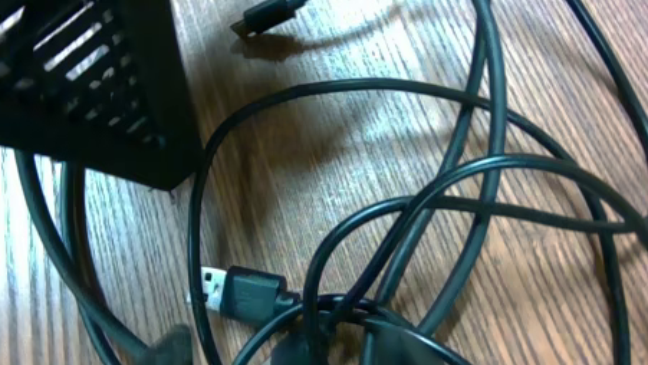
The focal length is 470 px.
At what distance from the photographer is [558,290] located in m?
0.139

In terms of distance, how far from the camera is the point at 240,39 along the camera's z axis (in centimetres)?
16.8

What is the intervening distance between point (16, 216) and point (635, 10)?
0.735 feet

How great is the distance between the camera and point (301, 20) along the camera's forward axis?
0.556 ft

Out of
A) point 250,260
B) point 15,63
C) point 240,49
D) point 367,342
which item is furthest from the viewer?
point 240,49

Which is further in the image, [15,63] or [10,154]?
[10,154]

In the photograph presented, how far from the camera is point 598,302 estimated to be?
0.138 m

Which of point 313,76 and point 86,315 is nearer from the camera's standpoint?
point 86,315

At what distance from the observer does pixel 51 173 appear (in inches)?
6.10

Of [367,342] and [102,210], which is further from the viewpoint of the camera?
[102,210]

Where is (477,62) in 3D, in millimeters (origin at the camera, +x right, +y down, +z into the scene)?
(51, -40, 158)

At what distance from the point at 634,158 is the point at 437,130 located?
0.060 metres

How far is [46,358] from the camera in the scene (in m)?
0.137

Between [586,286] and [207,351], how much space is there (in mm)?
112

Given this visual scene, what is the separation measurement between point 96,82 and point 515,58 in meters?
0.133

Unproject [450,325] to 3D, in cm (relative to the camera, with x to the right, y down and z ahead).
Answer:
(3.6, 4.1, 13.7)

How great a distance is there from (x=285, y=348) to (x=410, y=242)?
47mm

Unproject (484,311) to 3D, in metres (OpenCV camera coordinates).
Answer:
(0.046, 0.037, 0.138)

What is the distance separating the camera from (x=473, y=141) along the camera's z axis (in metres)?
0.154

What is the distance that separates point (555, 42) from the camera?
16.4 centimetres

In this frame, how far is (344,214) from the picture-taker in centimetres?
14.8

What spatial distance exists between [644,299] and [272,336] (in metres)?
0.107

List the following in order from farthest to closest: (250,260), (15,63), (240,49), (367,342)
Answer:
(240,49), (250,260), (367,342), (15,63)
